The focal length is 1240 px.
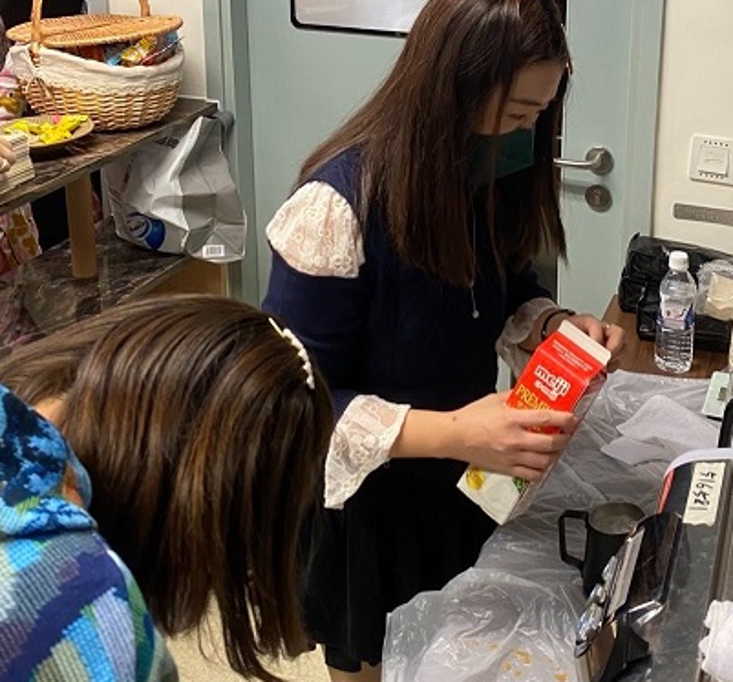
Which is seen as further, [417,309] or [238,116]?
[238,116]

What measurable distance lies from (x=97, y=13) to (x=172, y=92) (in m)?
0.34

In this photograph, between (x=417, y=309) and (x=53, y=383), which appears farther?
(x=417, y=309)

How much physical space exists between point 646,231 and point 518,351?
790mm

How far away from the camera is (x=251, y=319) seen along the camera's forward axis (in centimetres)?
95

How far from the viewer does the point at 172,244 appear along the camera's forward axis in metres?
2.95

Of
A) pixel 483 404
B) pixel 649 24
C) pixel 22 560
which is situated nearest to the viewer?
pixel 22 560

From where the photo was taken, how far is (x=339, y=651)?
1.70m

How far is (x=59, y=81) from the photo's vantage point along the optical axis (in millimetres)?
2710

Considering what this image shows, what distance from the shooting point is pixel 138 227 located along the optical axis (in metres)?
3.01

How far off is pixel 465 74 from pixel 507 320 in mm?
421

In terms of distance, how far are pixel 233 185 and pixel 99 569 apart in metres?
2.22

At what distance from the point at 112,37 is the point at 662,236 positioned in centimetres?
122

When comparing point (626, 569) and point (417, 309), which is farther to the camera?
point (417, 309)

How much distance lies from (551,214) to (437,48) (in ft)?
1.12

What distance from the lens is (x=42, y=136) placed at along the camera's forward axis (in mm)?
2610

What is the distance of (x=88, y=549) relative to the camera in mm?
731

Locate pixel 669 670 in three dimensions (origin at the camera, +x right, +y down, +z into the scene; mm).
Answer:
(213, 231, 862)

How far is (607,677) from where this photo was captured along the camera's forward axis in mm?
912

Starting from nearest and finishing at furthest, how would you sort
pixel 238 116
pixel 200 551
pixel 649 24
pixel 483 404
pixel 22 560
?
pixel 22 560 → pixel 200 551 → pixel 483 404 → pixel 649 24 → pixel 238 116

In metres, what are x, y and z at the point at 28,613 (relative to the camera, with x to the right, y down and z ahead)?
(-0.19, 0.15, 0.71)

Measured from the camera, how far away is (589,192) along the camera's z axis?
2.52 m

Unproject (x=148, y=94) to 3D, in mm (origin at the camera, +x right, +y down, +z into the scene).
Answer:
(-472, -536, 2703)
